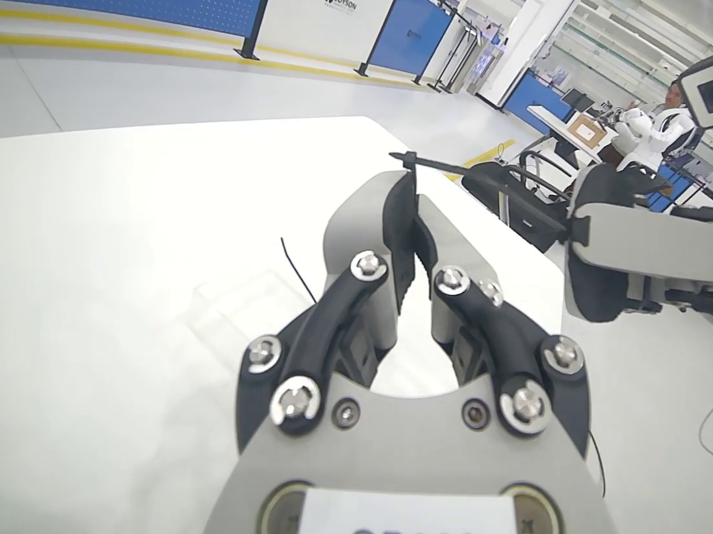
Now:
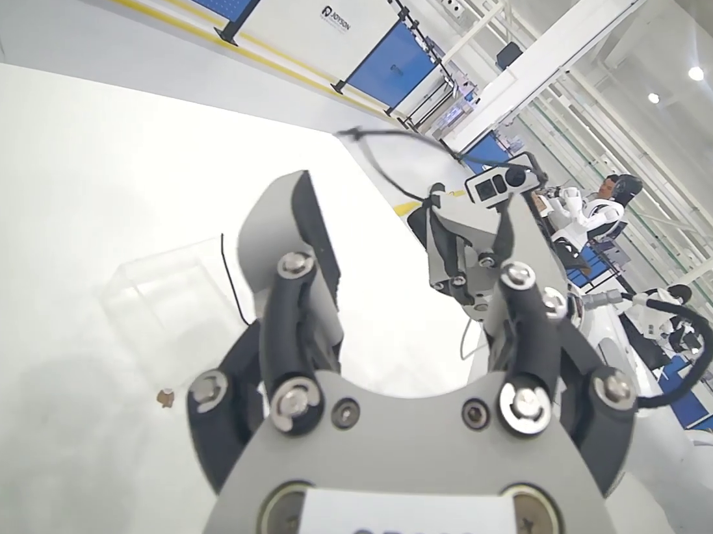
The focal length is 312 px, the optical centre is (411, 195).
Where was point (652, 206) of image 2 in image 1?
out of view
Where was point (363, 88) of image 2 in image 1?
[386, 63]
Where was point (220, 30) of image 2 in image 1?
[239, 50]
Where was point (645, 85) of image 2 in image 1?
out of view
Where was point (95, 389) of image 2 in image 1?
[200, 408]
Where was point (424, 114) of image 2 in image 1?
[453, 72]
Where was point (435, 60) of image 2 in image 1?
[451, 12]
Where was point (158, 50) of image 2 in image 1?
[191, 86]
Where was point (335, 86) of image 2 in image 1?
[358, 70]
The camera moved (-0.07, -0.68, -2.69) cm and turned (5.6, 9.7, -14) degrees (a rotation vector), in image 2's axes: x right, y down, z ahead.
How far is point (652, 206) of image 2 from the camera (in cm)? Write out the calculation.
In image 1: out of view, so can't triangulate
Depth by eye: about 524.3 cm
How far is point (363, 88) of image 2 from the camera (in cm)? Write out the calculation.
In image 1: (386, 63)
Lens distortion: small
Without the rotation = (386, 63) rotated by (-5.6, -9.7, 14) degrees = (363, 87)
Disparity in y = 87 - 88 = -1 px, too small to triangulate
Depth by eye: about 384.0 cm
